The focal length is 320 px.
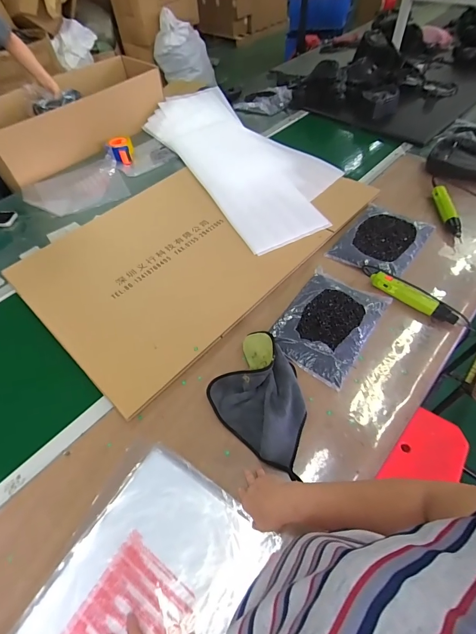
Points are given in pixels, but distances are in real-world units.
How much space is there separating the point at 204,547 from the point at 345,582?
0.428 meters

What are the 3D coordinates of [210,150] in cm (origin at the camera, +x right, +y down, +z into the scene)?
(-10.7, -64.1, 122.9)

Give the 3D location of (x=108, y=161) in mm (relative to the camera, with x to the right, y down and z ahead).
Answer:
(-535, -641, 1318)

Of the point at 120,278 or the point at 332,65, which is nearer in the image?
the point at 120,278

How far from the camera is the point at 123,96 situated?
4.440 ft

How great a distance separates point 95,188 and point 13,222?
0.315m

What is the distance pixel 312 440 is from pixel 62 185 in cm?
129.3

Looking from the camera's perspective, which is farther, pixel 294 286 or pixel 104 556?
pixel 294 286

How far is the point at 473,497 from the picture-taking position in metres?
0.341

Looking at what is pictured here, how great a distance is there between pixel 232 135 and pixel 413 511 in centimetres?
126.8

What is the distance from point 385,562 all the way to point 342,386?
508mm

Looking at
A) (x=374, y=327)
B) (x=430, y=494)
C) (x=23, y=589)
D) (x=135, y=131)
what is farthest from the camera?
(x=135, y=131)

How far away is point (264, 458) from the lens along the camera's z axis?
2.084 feet

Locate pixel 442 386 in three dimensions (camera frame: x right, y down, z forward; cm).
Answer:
(79.9, 27.0, 124.6)

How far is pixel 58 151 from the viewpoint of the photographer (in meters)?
1.302

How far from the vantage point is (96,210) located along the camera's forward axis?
1159 millimetres

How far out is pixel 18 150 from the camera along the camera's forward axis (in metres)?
1.207

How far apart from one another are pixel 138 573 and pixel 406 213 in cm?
114.3

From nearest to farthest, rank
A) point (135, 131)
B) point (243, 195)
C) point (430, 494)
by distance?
point (430, 494) < point (243, 195) < point (135, 131)

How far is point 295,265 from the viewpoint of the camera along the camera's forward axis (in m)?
0.927

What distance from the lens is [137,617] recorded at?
51.1cm

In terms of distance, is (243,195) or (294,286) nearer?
(294,286)

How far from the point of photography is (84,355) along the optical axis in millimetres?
789
